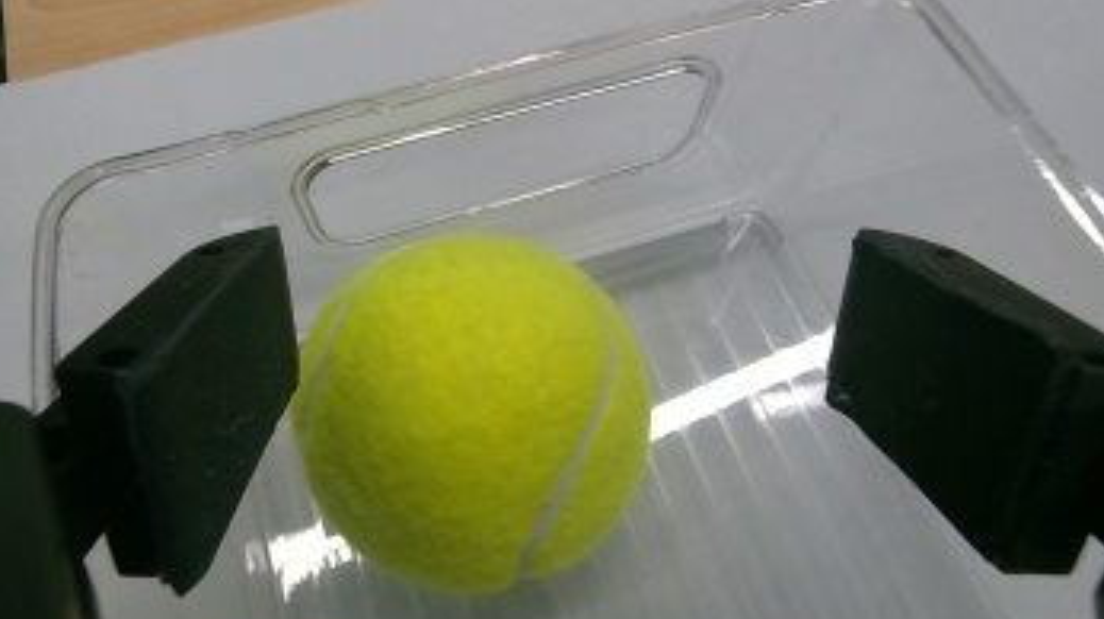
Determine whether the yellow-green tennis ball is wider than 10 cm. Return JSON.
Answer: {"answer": false}
